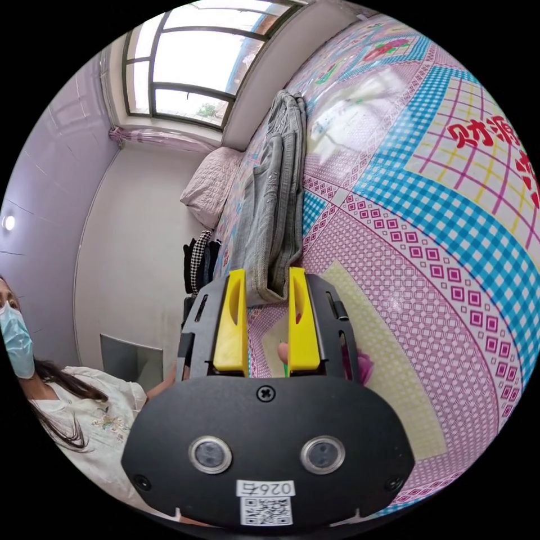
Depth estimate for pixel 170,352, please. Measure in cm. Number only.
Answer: 196.5
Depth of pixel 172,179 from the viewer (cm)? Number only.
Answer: 164.7
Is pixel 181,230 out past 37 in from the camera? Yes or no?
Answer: Yes
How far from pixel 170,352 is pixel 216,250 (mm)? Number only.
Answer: 2007
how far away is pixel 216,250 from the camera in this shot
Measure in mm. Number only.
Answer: 985
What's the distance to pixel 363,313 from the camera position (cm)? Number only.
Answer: 10.0
